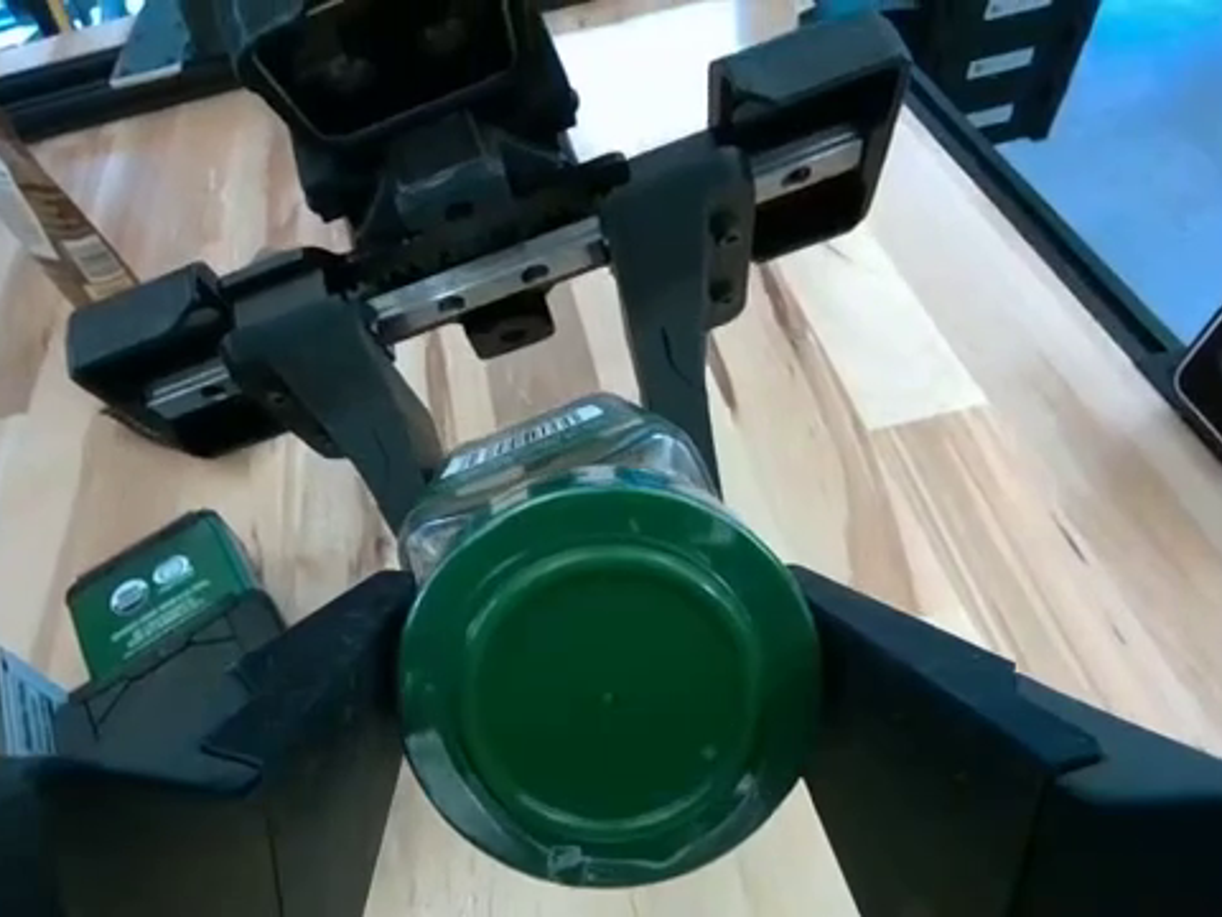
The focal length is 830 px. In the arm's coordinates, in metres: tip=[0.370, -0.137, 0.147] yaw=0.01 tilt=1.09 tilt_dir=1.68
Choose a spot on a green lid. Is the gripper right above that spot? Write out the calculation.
Green lid: at (604, 666)
Where the gripper would land: (569, 610)
Offset right in the image ≈ 0.004 m
Offset up in the image ≈ -0.017 m
Image right, in the arm's axes = (cos(yaw), sin(yaw)) = (cos(0.01), sin(0.01)) = (1.000, 0.010)
Image up, in the arm's axes = (-sin(yaw), cos(yaw)) = (-0.010, 1.000)
Move = offset right × image right + offset up × image up = 0.004 × (1.000, 0.010) + (-0.017) × (-0.010, 1.000) = (0.004, -0.017) m
New position = tip + move = (0.370, -0.137) + (0.004, -0.017) = (0.374, -0.154) m
Length of the move = √(0.004² + (-0.017)²) = 0.017 m
Lined up (within 0.02 m)? 0.017 < 0.02, so yes
